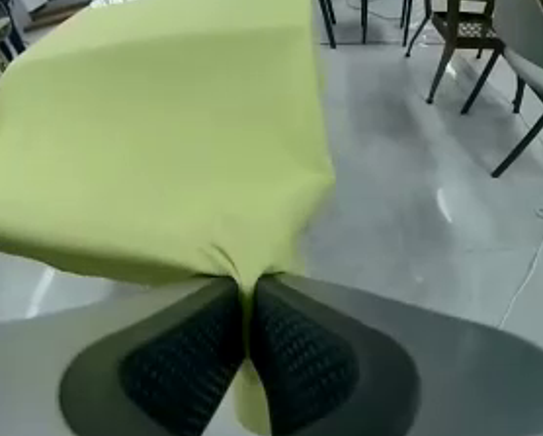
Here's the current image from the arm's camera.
Q1. Camera-to-pixel (x=379, y=114) range?
A1. 5.6 ft

Q2. Given pixel (x=459, y=272) and pixel (x=417, y=53), return the one farther from the camera.
A2. Pixel (x=417, y=53)

Q3. closest to cam between pixel (x=409, y=118) and pixel (x=436, y=194)?
A3. Pixel (x=436, y=194)

Q4. Say the depth of pixel (x=456, y=59).
A4. 6.3 ft

